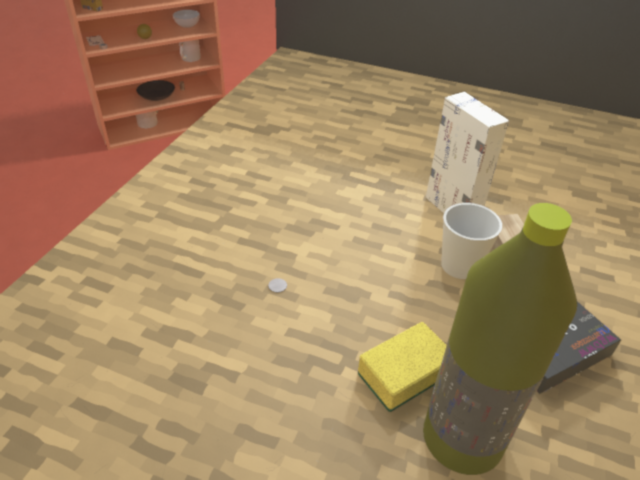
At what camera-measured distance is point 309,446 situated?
598mm

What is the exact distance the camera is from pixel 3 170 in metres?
2.225

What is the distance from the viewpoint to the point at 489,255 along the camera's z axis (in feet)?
1.485

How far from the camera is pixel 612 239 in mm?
862

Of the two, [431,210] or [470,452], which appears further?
[431,210]

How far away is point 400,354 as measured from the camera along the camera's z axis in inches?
25.41

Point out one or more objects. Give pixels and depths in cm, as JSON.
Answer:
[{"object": "sponge", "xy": [402, 366], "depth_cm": 63.3}, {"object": "box", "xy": [465, 152], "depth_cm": 80.5}]

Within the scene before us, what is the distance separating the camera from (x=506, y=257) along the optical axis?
16.81 inches

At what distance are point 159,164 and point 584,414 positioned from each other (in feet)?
2.448

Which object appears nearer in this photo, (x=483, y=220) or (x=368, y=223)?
(x=483, y=220)

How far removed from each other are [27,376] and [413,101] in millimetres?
867

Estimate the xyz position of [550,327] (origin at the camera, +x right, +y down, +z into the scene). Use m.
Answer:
(0.174, 0.066, 0.424)

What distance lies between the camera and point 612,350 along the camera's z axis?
0.686m

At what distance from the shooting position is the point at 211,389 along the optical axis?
0.646 m

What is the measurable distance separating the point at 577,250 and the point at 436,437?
0.421m

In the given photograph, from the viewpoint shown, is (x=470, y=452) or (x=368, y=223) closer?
(x=470, y=452)

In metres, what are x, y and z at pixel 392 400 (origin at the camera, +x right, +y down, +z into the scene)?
(0.079, 0.175, 0.614)

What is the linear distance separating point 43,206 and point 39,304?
1499mm
